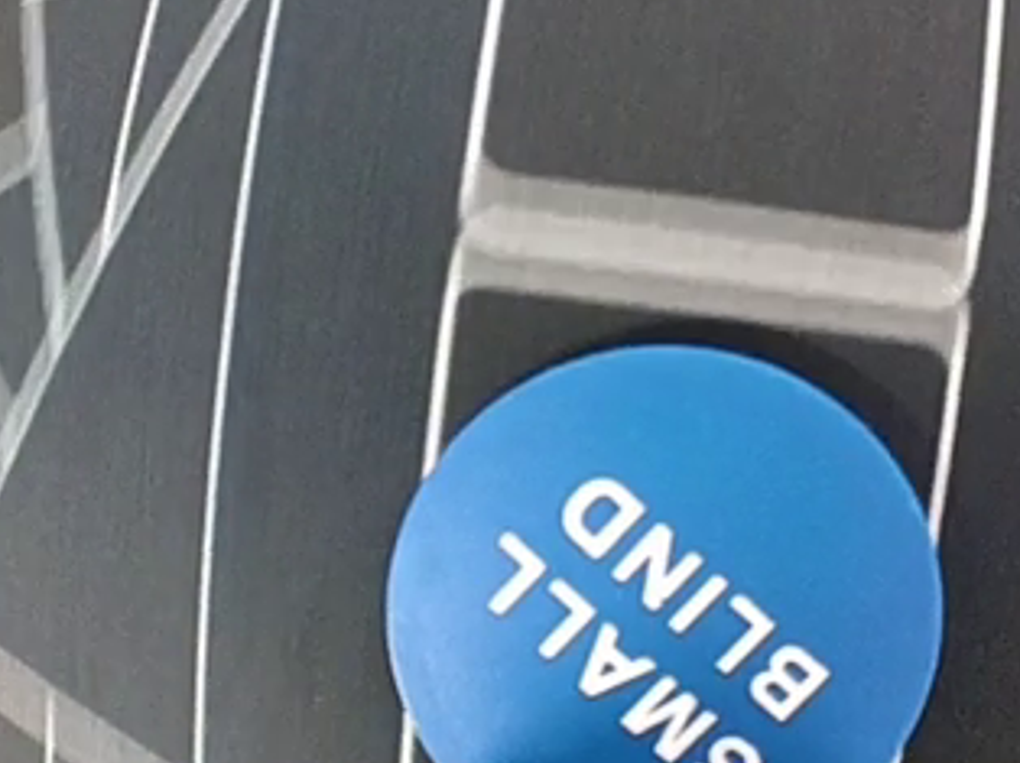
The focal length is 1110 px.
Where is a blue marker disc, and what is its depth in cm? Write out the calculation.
Pixel: (664, 592)
Edge pixels: (388, 612), (940, 612)
Apparent span = 940 − 388 = 552 px
Actual span ≈ 4.7 cm
Depth = focal length × actual span ÷ apparent span = 1110 × 4.7 ÷ 552 = 9.5 cm
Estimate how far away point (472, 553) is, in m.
0.09
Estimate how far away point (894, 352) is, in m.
0.10
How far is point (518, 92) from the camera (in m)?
0.10
